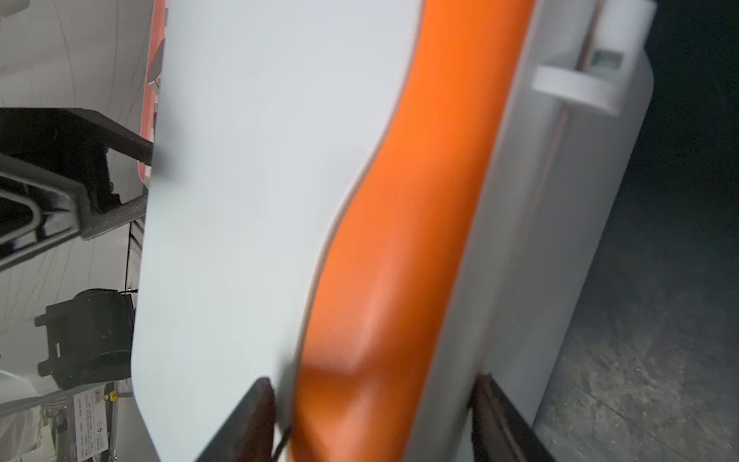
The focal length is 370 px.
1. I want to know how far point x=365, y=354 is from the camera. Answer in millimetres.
79 mm.
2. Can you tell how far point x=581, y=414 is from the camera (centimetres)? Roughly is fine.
20 cm.
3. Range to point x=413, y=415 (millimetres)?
80 mm.
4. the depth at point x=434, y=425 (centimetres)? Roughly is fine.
8 cm.
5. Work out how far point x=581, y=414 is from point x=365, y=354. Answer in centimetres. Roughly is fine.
17 cm.
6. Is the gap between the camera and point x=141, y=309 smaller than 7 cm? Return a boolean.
False
